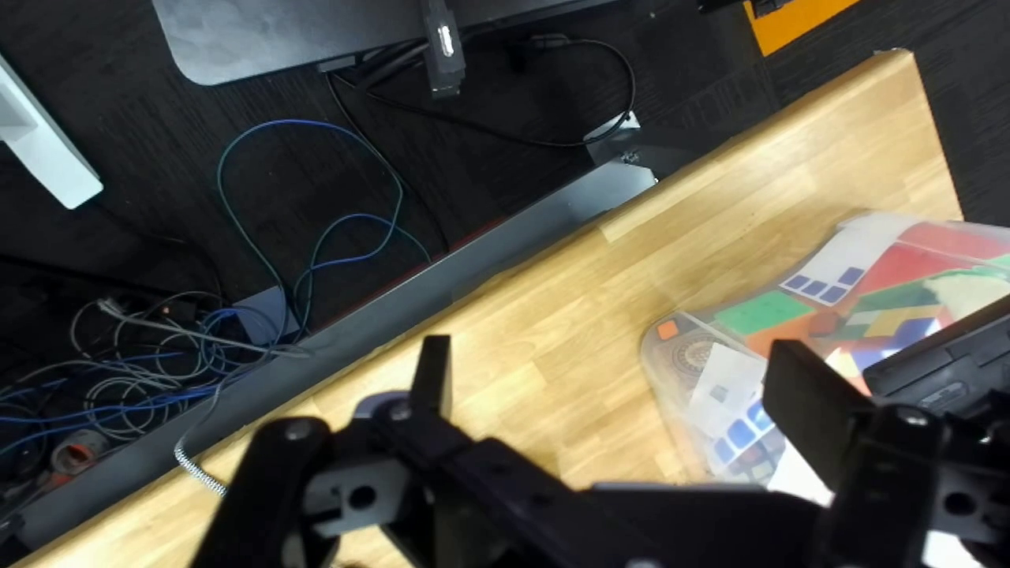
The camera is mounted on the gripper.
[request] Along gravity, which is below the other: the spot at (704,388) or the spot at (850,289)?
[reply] spot at (850,289)
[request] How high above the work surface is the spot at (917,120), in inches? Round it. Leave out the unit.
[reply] 0
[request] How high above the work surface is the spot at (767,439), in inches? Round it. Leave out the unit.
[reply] 5
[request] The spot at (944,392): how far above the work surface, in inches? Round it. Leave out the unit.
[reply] 9
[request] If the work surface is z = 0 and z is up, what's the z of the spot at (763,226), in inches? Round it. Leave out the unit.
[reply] 0
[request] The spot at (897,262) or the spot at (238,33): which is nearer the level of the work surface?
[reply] spot at (238,33)
